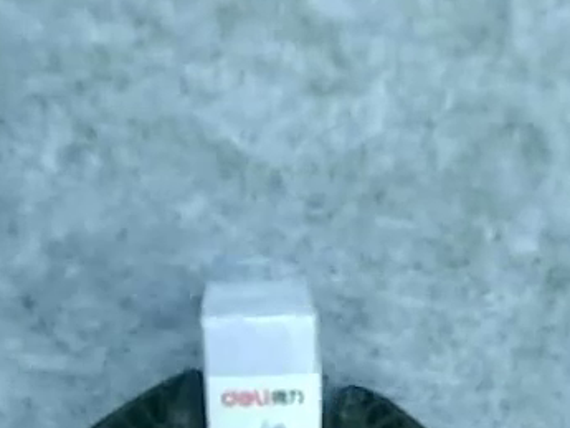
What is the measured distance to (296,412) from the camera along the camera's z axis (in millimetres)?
97

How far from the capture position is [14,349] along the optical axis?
0.112 metres

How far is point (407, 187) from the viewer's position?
10.5 cm

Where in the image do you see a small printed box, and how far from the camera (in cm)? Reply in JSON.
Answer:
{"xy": [260, 337], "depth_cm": 9.4}

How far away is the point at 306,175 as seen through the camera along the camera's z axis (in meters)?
0.104

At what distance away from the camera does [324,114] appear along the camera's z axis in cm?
10.2

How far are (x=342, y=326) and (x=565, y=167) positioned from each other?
0.125 feet

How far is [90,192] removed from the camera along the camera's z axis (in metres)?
0.105

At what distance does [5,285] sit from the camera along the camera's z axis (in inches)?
4.29

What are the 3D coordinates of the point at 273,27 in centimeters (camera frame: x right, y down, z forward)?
(-0.2, -2.4, 9.9)

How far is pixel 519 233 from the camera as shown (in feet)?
0.348

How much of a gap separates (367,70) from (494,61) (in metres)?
0.017

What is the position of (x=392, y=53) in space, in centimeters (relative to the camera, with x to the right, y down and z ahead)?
(1.4, -2.1, 10.0)

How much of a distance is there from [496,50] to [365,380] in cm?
5.1
